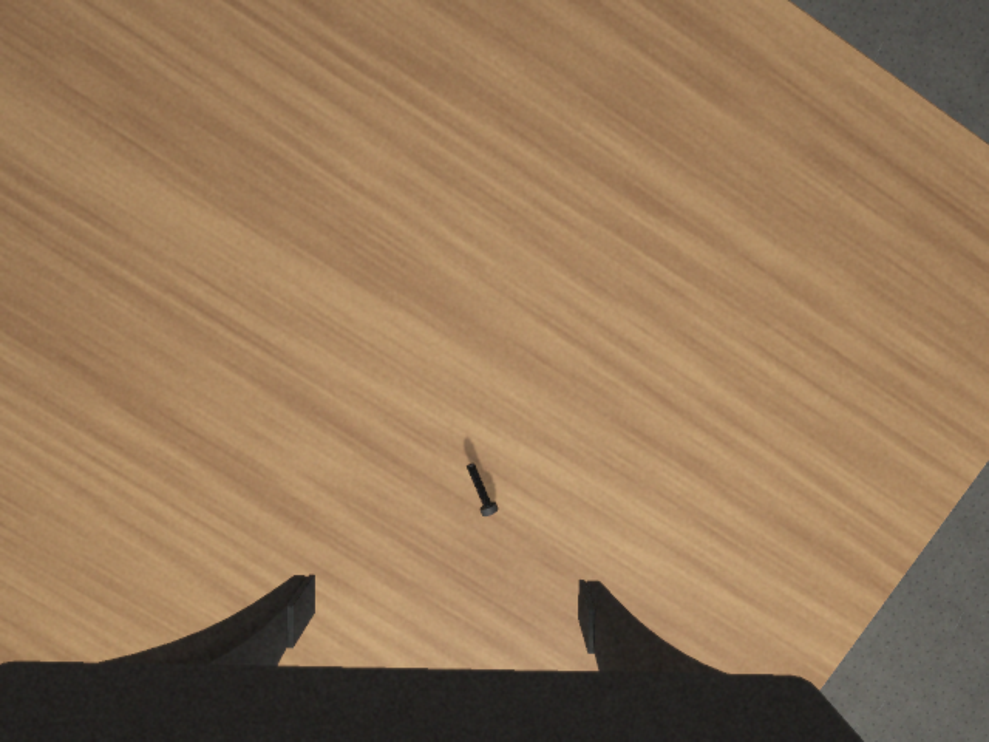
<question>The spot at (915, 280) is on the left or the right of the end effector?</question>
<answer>Easy: right.</answer>
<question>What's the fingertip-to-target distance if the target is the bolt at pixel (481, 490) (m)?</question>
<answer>It's 0.114 metres.</answer>
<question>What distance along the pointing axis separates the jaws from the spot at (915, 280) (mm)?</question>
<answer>Approximately 121 millimetres.</answer>
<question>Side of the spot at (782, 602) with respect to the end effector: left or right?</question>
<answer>Right for the spot at (782, 602).</answer>
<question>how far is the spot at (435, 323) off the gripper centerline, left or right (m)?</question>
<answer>0.014 metres left, roughly.</answer>
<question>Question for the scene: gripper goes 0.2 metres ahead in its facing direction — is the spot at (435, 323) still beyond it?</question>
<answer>No.</answer>
